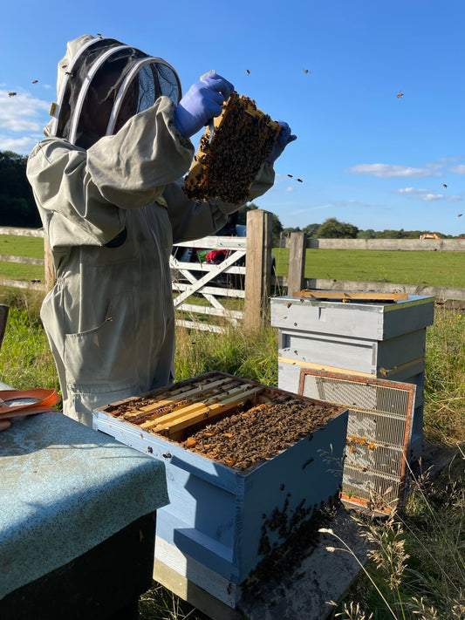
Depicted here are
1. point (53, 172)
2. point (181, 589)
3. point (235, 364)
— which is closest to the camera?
point (181, 589)

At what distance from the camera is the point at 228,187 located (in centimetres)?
235

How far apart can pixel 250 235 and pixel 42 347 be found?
322 cm

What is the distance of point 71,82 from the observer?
215cm

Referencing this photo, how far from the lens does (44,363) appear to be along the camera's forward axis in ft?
17.2

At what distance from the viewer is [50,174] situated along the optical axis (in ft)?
6.32

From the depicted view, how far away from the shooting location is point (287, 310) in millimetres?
3088

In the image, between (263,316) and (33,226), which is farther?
(33,226)

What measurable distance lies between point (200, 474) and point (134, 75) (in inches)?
72.5

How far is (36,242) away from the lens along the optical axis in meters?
35.5

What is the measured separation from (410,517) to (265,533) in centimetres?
182

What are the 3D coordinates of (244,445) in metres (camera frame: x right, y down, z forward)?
(0.04, 0.48, 1.57)

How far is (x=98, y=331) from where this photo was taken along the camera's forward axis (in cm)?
221

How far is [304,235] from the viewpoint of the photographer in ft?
18.8

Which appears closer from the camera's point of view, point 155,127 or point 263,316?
point 155,127

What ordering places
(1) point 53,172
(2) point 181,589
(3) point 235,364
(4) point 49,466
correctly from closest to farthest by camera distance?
1. (4) point 49,466
2. (2) point 181,589
3. (1) point 53,172
4. (3) point 235,364

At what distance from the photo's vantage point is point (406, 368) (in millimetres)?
3092

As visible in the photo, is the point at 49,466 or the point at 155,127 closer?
the point at 49,466

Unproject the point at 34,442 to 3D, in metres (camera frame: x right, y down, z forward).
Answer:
(-0.56, 0.38, 1.25)

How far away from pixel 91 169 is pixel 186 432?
45.1 inches

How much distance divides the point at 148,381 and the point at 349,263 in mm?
29188

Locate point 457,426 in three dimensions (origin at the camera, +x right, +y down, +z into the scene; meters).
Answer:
(2.11, 1.09, 4.10)

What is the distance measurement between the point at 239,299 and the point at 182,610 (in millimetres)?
5250
